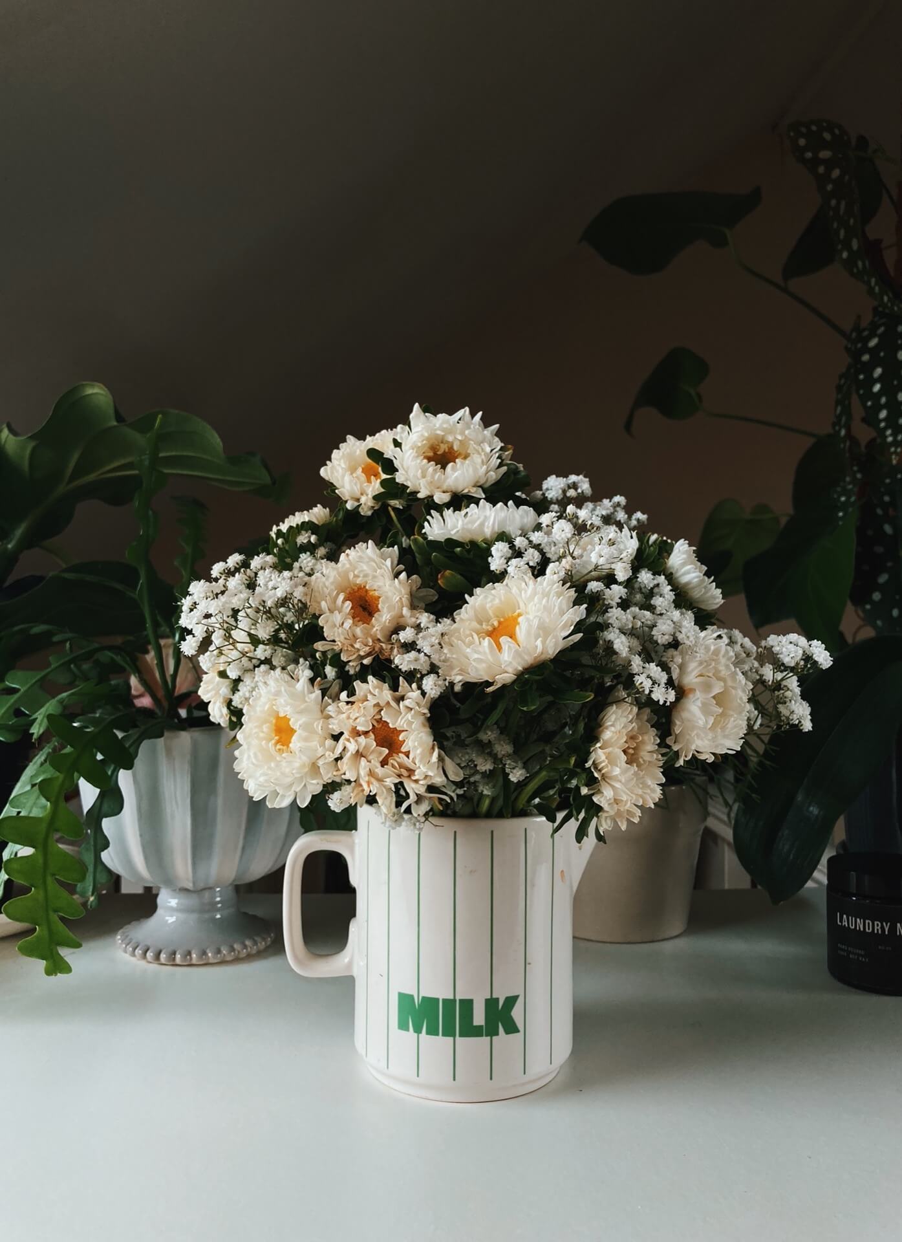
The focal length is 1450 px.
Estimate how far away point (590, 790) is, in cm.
73.7
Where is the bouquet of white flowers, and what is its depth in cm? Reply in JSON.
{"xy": [479, 645], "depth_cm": 70.6}
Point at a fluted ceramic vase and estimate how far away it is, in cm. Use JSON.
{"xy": [194, 850], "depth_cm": 96.4}
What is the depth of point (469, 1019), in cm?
77.9
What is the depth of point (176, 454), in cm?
104.8
